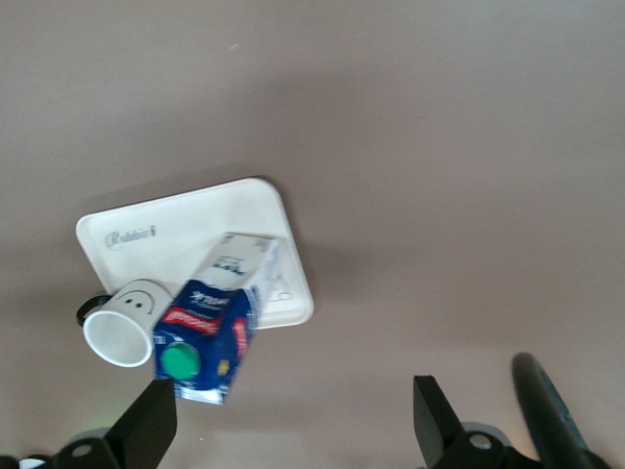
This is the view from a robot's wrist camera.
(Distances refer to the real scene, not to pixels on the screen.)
The spot at x=299, y=85 and the spot at x=419, y=393 are 15.1 inches apart.
From the viewpoint of this photo, the spot at x=374, y=183 is 18.9 inches away.
The distance separating the spot at x=374, y=183 and the spot at x=180, y=187 is roughly 9.9 inches.
From the lens, the spot at x=93, y=156 is about 21.0 inches away.
The distance of the spot at x=93, y=156 from the spot at x=614, y=363 is about 29.4 inches.
In this image, the spot at x=614, y=363 is behind the spot at x=419, y=393 by roughly 15.3 inches.
Between the spot at x=180, y=187 and the spot at x=299, y=85, the object deeper in the scene is the spot at x=180, y=187.
